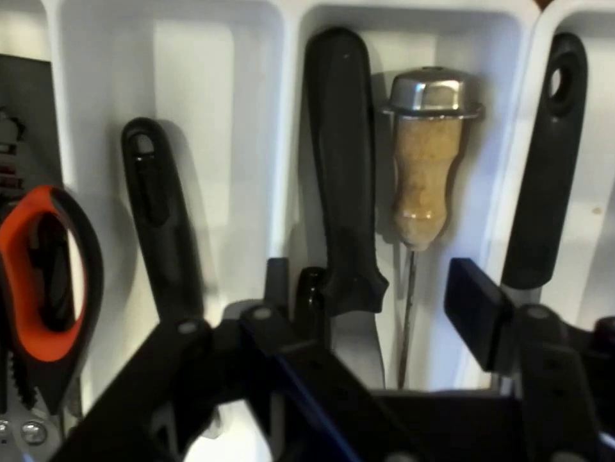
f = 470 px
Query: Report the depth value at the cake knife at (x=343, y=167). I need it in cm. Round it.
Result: 21 cm or so.
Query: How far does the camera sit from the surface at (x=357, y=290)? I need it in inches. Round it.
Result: The depth is 9 in.
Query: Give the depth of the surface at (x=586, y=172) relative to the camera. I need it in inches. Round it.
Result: 10 in from the camera.
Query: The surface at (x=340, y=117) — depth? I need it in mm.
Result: Close to 211 mm.
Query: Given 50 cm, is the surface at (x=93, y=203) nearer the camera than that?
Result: Yes
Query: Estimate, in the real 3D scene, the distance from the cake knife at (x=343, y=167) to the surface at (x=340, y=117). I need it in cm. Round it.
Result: Around 2 cm, point to point.
